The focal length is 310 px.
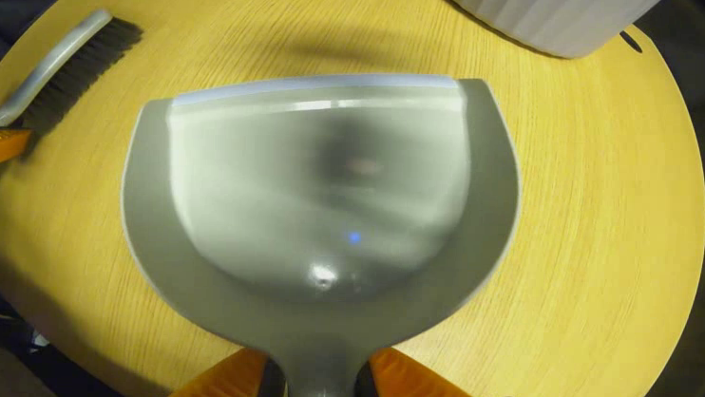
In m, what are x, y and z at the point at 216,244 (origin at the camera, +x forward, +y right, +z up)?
(0.147, -0.071, -0.027)

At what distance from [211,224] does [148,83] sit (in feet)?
0.491

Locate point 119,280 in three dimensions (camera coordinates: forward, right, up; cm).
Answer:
(15.1, -15.3, -6.1)

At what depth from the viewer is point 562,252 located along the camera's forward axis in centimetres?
16.6

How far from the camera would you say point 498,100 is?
18.8cm

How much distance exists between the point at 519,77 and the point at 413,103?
0.111 m

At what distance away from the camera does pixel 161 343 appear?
5.68 inches

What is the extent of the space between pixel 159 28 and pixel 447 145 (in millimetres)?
271

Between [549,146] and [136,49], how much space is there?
0.349 m

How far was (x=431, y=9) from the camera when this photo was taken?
0.205 m

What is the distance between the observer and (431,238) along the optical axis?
153 millimetres

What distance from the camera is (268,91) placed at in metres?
0.152

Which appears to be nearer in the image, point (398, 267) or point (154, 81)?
point (398, 267)

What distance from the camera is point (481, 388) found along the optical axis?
0.148 m

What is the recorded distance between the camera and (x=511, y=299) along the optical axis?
0.525 feet

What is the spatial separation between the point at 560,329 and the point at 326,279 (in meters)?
0.169

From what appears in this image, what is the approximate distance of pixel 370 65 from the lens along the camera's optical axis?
190mm

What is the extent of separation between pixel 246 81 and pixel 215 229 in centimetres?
11.6

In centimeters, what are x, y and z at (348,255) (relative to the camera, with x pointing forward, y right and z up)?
(15.0, -0.2, -3.3)
